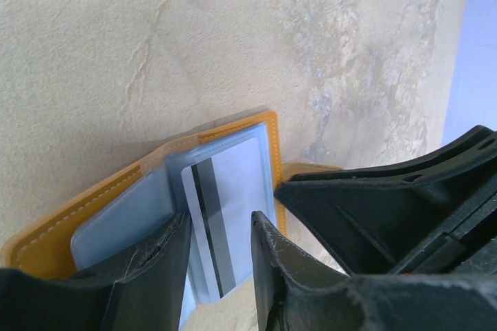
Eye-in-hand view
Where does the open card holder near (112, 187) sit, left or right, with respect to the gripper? left
